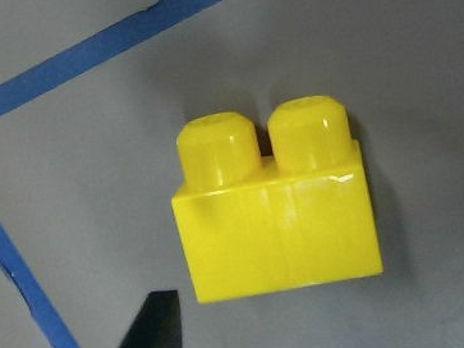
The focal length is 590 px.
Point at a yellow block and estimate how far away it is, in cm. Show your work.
Position in the image: (276, 223)
Edges: (176, 216), (365, 181)
Span in pixels = sqrt((365 - 176)^2 + (216 - 181)^2) = 192 px
Physical span ≈ 6.0 cm
Distance = focal length * physical span / span in pixels = 590 * 6.0 / 192 = 18.4 cm
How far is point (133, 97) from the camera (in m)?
0.211
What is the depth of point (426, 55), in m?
0.204
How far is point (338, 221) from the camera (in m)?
0.183
